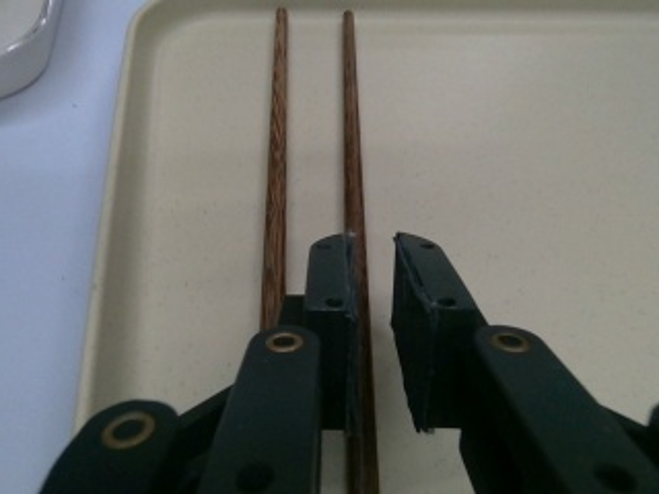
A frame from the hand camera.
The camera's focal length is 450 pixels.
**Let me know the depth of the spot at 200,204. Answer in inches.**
5.1 in.

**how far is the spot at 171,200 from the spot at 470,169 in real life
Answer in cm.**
Roughly 9.5 cm.

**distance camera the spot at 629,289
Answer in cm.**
Maybe 12.9 cm.

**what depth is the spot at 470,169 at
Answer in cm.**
The spot at 470,169 sits about 14.8 cm away.

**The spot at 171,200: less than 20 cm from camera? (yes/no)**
Yes

